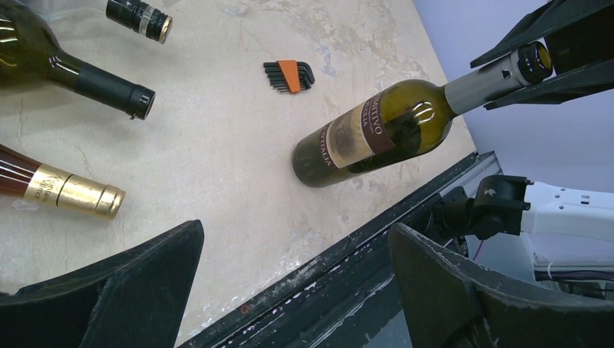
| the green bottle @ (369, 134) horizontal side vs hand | right |
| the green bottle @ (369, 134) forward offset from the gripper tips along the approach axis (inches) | 6.1 |
